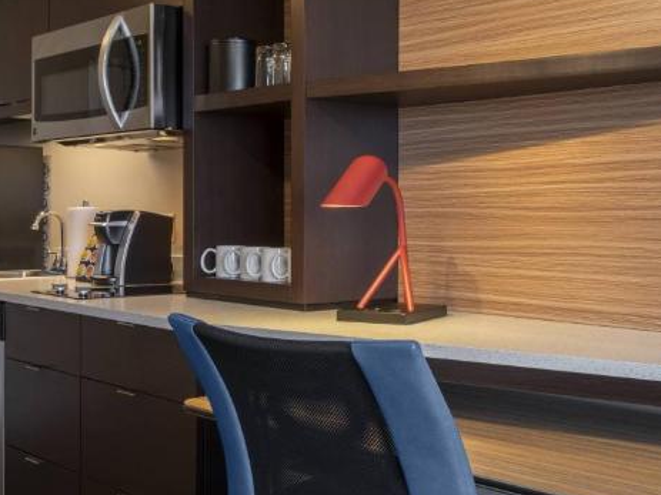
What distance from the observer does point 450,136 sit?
2.68m

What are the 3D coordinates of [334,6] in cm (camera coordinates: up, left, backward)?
(64, -1, -266)

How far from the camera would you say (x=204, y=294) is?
3.05 metres

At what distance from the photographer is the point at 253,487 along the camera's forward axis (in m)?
1.37

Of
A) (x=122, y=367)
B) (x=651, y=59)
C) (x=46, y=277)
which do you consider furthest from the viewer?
(x=46, y=277)

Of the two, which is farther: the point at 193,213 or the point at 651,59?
the point at 193,213

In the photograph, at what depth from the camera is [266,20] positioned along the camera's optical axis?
10.4ft

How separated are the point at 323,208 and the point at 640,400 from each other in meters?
1.20

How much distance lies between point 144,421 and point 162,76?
104 cm

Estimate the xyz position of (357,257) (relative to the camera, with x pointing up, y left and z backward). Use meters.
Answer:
(-0.03, -0.08, -2.76)

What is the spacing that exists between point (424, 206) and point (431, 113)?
0.26 meters

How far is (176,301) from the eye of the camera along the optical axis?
3.01 meters

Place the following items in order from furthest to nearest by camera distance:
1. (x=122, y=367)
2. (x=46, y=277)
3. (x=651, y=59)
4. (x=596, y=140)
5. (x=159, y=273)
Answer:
1. (x=46, y=277)
2. (x=159, y=273)
3. (x=122, y=367)
4. (x=596, y=140)
5. (x=651, y=59)

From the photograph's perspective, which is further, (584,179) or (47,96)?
(47,96)

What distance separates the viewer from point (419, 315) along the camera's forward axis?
7.95ft

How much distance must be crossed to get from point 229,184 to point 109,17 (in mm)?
674

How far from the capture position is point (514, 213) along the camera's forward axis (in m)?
2.52

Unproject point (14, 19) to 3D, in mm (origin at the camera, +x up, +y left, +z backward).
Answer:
(888, 1222, -3928)

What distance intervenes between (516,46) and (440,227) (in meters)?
0.53

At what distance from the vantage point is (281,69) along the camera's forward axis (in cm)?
281

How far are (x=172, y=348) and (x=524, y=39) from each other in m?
1.19

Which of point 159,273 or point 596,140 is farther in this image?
point 159,273

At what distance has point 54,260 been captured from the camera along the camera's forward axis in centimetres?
441
